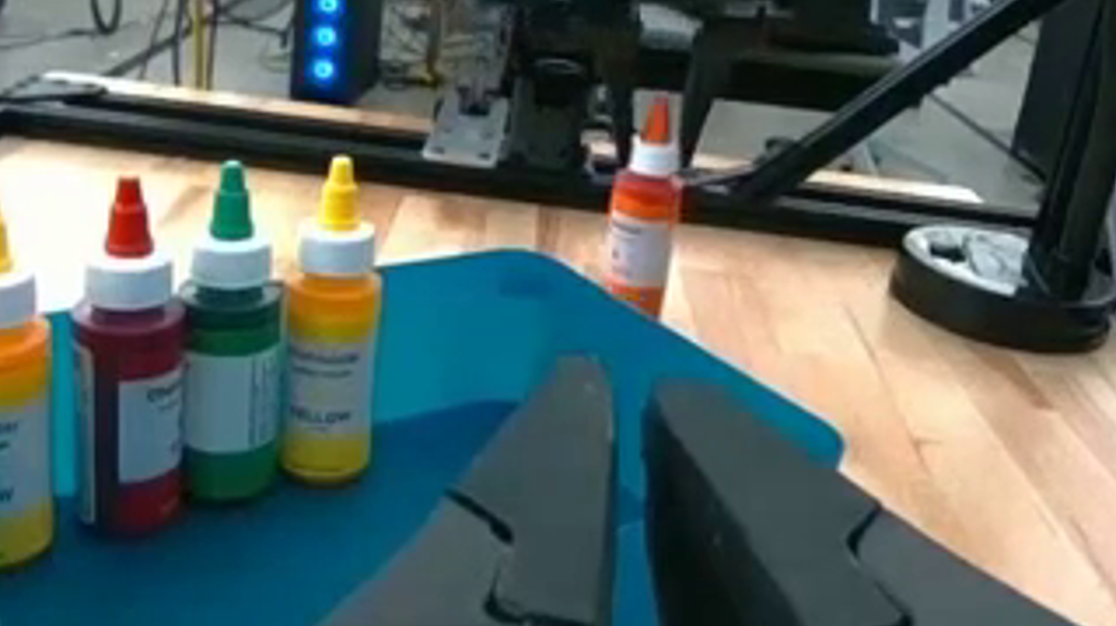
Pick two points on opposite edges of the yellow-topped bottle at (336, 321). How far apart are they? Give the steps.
Physical size ≈ 3.2 cm
Endpoints: (287, 319), (374, 323)
Size in the image = √((374 − 287)² + (323 − 319)²) = 87 px
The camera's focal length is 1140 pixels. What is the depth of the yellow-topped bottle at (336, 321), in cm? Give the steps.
Depth = focal length × physical size ÷ size in the image = 1140 × 3.2 ÷ 87 = 41.9 cm
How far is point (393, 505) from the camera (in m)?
0.431
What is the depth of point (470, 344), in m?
0.478
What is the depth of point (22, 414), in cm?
35.3
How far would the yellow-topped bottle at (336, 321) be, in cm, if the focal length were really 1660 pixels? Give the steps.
Depth = focal length × physical size ÷ size in the image = 1660 × 3.2 ÷ 87 = 61.1 cm
